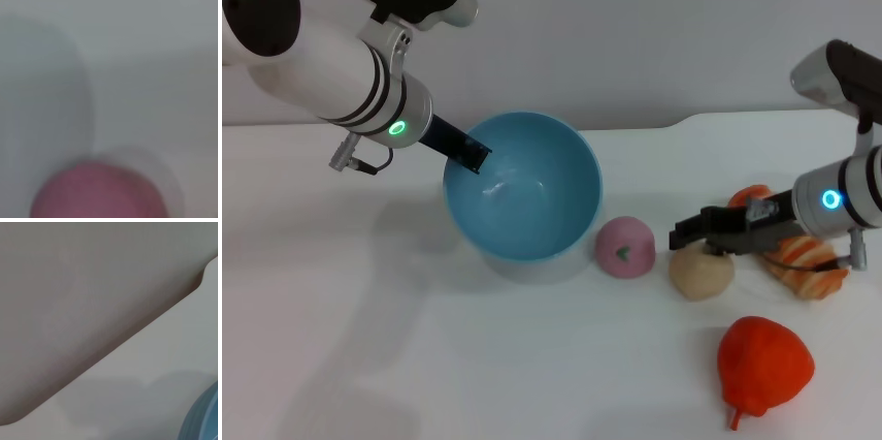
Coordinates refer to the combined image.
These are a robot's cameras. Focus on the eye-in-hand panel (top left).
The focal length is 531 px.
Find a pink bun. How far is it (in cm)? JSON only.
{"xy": [99, 211], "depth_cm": 21.1}
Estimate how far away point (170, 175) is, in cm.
25.0
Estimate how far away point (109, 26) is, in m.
0.30
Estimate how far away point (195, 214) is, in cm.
23.9
